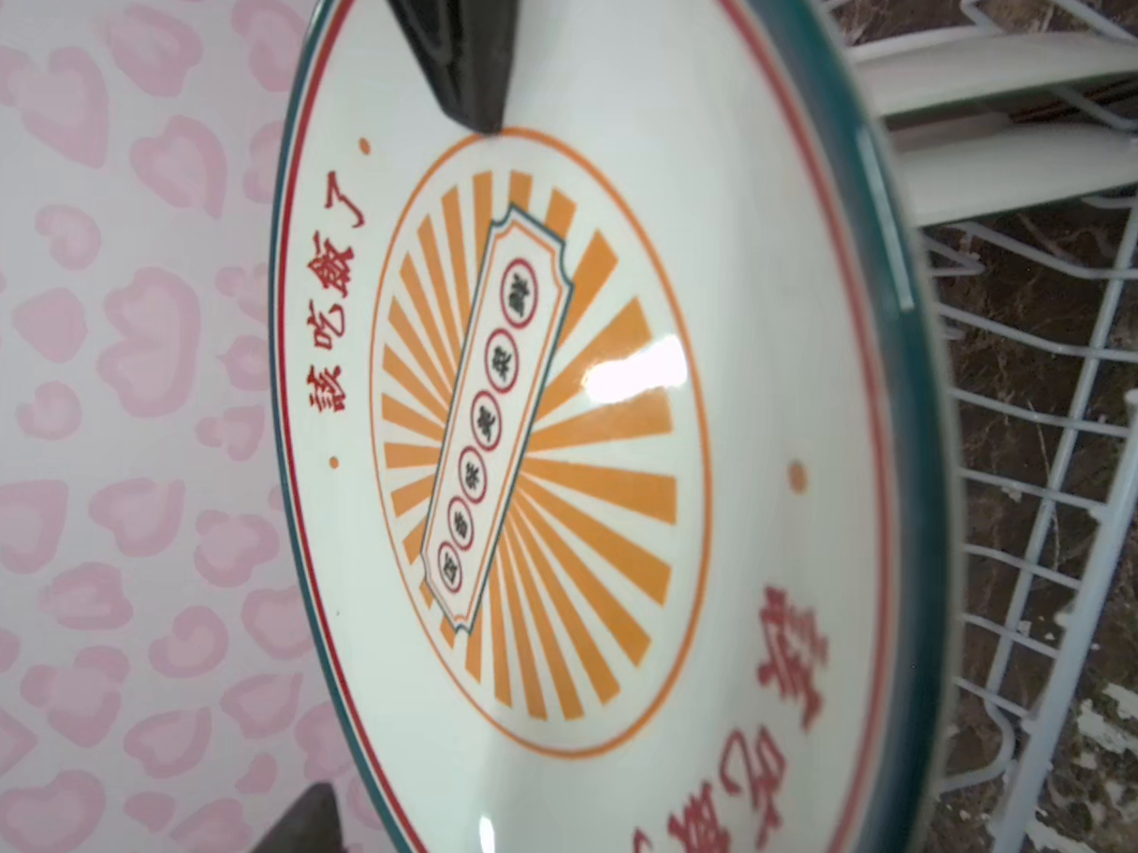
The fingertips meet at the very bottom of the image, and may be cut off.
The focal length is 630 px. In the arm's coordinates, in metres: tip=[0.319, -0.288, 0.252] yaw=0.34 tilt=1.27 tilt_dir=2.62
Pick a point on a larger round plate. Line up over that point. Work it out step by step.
Larger round plate: at (619, 456)
Going straight down, the gripper lands at: (649, 811)
Gap right in the image ≈ 0.012 m (measured in the arm's xy plane; from this camera angle, the point appears left of the landing spot)
Gap up in the image ≈ 0.052 m
Image right, in the arm's axes = (cos(yaw), sin(yaw)) = (cos(0.34), sin(0.34)) = (0.943, 0.333)
Image up, in the arm's axes = (-sin(yaw), cos(yaw)) = (-0.333, 0.943)
Move = gap right * image right + gap up * image up = 0.012 * (0.943, 0.333) + 0.052 * (-0.333, 0.943) = (-0.006, 0.053) m
New position = tip + move = (0.319, -0.288) + (-0.006, 0.053) = (0.313, -0.235) m
Length of the move = sqrt((-0.006)^2 + 0.053^2) = 0.053 m
Already lined up (within 0.02 m)? 0.053 >= 0.02, so no
